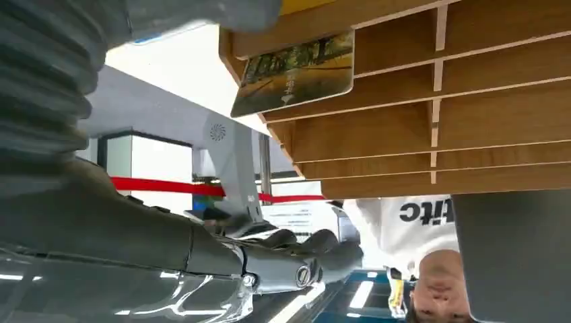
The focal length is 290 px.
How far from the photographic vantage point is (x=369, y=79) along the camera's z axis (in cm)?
17.1

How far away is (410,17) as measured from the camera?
145 millimetres

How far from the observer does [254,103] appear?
0.419 ft

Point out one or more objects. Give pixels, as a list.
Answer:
- card (297, 75)

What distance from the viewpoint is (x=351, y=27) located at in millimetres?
126

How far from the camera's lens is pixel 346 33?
0.419ft

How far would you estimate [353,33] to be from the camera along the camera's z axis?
0.126 metres

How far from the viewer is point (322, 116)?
9.11 inches

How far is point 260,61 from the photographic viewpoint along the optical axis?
0.145 metres
